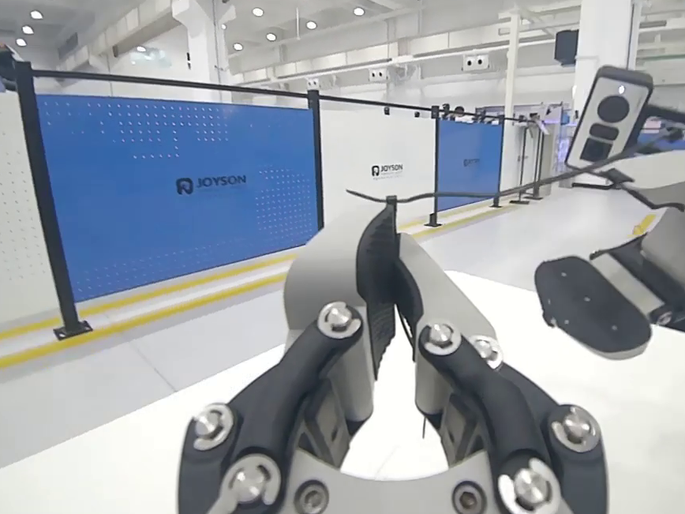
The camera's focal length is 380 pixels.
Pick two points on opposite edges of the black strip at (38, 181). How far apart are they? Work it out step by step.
Actual span ≈ 112.5 cm
Endpoints: (15, 77), (74, 334)
Span in pixels = √((74 - 15)² + (334 - 77)²) = 264 px
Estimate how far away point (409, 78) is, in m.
5.70
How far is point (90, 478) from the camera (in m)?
0.31
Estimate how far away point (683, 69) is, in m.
4.45
